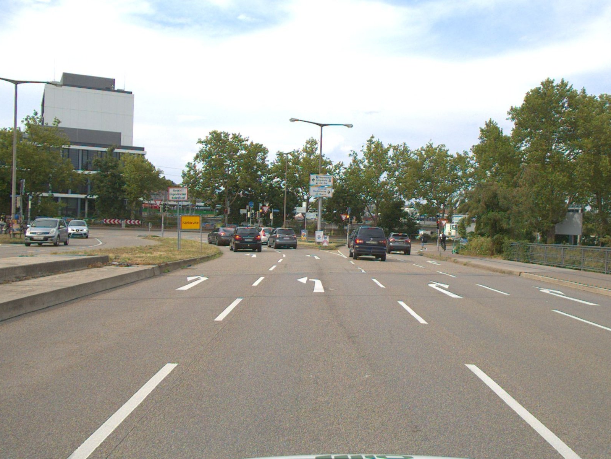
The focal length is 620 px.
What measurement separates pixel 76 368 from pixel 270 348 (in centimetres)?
229

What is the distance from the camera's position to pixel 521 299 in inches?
561

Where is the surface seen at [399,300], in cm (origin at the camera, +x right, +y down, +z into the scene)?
(195, 140, 1273)

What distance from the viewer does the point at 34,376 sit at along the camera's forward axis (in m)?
6.10

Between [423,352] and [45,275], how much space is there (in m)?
9.69

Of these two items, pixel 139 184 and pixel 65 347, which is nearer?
pixel 65 347

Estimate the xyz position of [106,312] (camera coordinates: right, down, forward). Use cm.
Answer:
(-332, 132, 1046)

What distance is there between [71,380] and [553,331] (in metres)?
7.20

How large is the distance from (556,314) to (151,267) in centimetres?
1149

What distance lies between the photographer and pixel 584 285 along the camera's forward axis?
61.3 feet

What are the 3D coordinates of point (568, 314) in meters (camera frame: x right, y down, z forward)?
(5.14, 1.58, 11.85)

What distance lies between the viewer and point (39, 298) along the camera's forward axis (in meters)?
10.8

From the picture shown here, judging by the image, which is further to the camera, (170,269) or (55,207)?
(55,207)

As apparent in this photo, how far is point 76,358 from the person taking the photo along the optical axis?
6.89 metres

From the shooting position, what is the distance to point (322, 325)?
9.42m

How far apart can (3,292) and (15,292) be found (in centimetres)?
19

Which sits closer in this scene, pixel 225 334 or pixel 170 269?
pixel 225 334

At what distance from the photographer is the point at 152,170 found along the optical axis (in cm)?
7948

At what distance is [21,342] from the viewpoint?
7876 millimetres

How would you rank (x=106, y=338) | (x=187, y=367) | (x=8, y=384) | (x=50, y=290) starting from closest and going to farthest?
1. (x=8, y=384)
2. (x=187, y=367)
3. (x=106, y=338)
4. (x=50, y=290)

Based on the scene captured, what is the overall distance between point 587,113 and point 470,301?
70758 mm

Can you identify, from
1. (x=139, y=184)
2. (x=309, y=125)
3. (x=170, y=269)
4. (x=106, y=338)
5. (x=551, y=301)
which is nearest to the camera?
(x=106, y=338)

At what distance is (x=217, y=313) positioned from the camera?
34.4ft
